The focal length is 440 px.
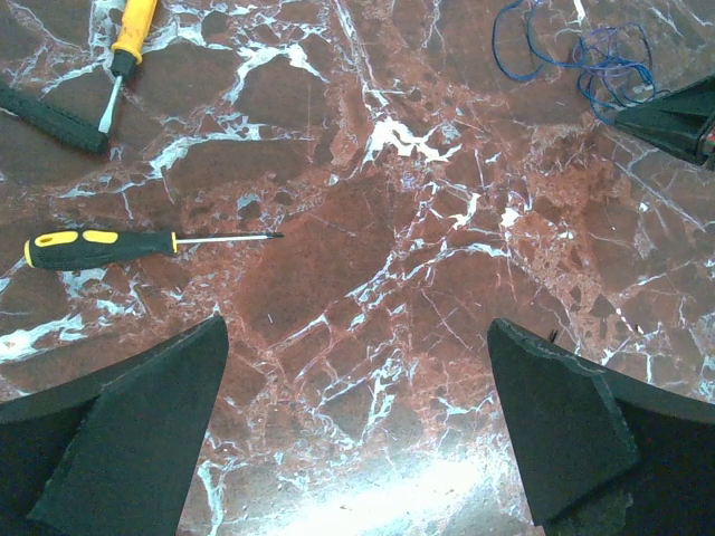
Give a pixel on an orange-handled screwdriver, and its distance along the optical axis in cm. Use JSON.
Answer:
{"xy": [133, 28], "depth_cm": 30.0}

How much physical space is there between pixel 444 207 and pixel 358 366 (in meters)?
0.154

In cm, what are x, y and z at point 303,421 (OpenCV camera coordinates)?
(-4.0, 10.9, 31.4)

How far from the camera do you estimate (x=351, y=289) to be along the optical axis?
13.38 inches

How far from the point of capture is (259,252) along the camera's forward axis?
322 millimetres

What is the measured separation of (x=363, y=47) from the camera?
37.5 centimetres

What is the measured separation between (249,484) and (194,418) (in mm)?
205

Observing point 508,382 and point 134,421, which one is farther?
point 508,382

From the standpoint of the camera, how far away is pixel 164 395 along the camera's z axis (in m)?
0.105

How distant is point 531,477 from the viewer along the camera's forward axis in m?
0.114

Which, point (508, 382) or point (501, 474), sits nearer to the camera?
point (508, 382)

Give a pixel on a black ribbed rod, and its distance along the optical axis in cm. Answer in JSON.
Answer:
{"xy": [50, 116], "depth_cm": 27.7}

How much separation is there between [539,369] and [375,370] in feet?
0.774

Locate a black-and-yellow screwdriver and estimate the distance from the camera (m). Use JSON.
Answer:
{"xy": [95, 246], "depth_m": 0.268}

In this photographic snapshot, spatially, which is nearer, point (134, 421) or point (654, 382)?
point (134, 421)

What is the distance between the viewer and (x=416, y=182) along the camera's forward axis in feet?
1.219

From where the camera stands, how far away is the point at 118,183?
298mm

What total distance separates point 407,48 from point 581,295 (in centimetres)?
27.9

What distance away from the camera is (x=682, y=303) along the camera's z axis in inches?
17.72

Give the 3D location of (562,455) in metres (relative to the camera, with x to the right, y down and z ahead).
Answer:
(0.046, 0.042, 0.097)
